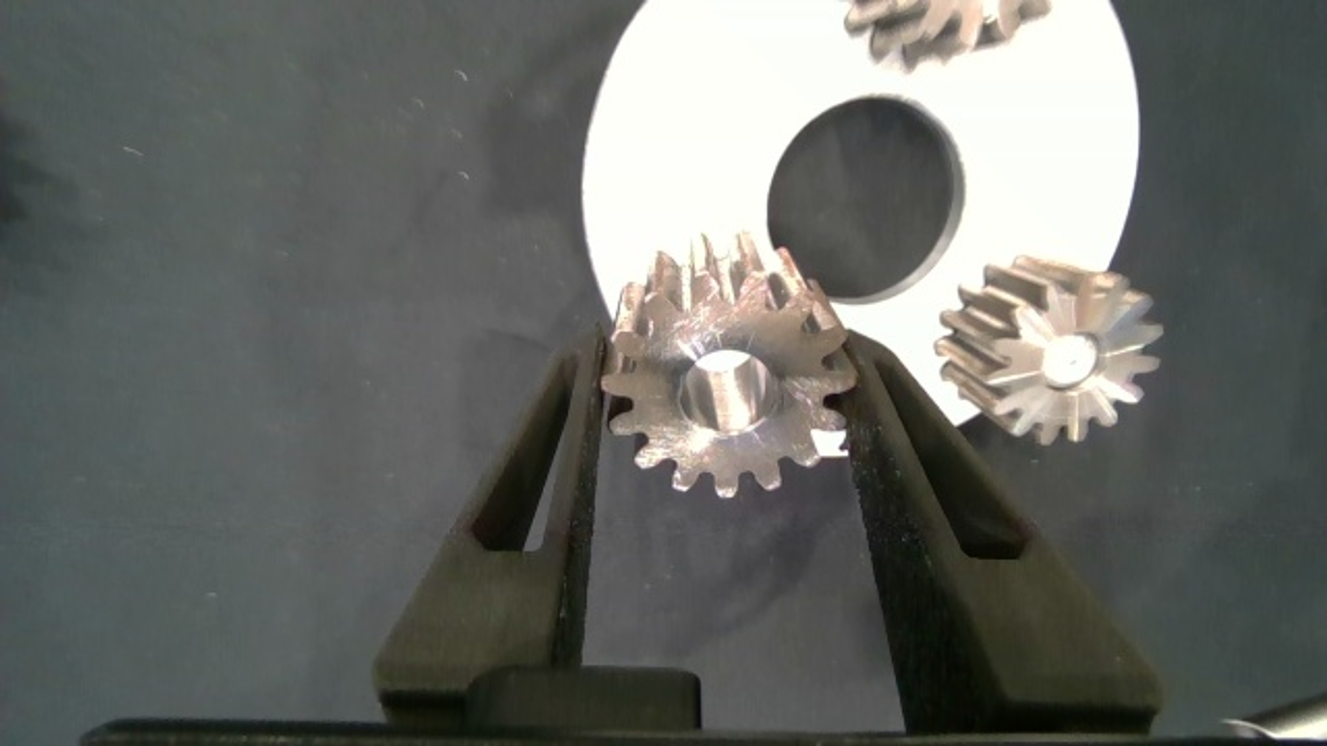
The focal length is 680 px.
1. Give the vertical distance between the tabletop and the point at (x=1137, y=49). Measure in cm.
0.0
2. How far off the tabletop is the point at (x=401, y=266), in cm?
0.0
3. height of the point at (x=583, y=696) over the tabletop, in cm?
12.7
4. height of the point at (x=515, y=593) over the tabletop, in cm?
11.4
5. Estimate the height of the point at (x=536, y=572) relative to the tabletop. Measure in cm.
11.1
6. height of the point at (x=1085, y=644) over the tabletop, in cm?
12.5
